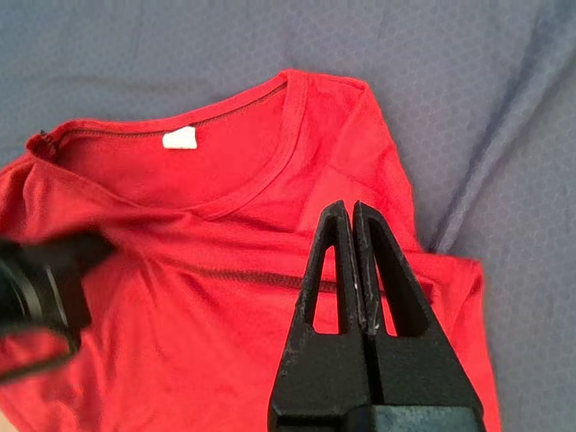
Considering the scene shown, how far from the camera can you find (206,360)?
0.274m

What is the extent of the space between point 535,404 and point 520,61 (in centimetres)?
21.8

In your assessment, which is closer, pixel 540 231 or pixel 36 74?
pixel 540 231

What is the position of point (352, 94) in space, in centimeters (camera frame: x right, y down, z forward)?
(4.4, -8.2, 25.7)

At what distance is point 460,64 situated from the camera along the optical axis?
0.246 m

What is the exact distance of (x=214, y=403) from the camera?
10.86 inches

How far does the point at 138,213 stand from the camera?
0.276 metres

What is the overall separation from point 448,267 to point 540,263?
6.5 cm

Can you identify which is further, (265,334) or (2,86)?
(2,86)

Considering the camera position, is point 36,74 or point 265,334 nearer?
point 265,334

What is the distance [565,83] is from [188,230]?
26.2 centimetres

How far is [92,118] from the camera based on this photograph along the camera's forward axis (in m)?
0.340

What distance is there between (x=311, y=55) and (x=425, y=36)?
0.081 m

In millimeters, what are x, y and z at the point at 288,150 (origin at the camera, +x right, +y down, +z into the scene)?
(1, -45, 269)

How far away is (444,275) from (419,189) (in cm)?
6.1

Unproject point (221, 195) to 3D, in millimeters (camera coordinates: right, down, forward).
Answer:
(-48, -15, 286)

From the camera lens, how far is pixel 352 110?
0.253 m

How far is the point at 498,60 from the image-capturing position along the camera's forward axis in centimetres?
23.9

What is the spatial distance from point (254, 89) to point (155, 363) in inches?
8.54

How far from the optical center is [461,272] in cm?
22.5

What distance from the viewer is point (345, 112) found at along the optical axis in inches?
10.20
